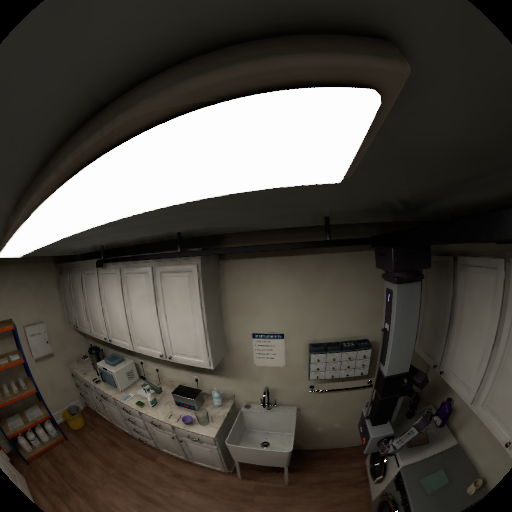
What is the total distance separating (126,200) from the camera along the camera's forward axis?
324 mm

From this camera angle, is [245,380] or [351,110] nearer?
[351,110]

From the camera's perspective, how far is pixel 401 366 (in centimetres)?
72.3

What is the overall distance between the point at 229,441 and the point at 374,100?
2.087 metres

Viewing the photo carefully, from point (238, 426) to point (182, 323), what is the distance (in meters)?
1.196

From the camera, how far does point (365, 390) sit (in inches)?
56.49

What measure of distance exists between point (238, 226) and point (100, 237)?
100.2cm

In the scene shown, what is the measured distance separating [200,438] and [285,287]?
1621 mm

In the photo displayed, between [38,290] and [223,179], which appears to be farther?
[38,290]

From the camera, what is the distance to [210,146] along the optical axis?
194 mm

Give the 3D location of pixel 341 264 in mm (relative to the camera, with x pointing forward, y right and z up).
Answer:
(1491, 678, -67)

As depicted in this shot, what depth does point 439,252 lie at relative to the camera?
999 mm

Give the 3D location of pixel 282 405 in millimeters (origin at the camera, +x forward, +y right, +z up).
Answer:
(1622, 268, -1512)

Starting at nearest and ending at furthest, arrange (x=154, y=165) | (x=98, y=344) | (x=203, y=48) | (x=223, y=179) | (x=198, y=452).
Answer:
1. (x=203, y=48)
2. (x=154, y=165)
3. (x=223, y=179)
4. (x=198, y=452)
5. (x=98, y=344)

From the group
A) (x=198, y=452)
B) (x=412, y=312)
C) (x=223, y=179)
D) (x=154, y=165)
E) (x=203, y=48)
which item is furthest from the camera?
(x=198, y=452)

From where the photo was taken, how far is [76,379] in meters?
1.757

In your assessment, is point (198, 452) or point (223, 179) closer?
point (223, 179)

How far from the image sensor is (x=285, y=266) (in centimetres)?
159.2

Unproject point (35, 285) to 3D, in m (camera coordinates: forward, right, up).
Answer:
(1.569, -3.137, -0.420)

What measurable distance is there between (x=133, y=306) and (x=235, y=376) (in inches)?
46.59

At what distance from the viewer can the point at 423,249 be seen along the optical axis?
0.670 metres

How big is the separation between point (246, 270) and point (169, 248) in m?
0.809

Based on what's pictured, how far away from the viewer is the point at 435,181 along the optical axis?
42.0 cm
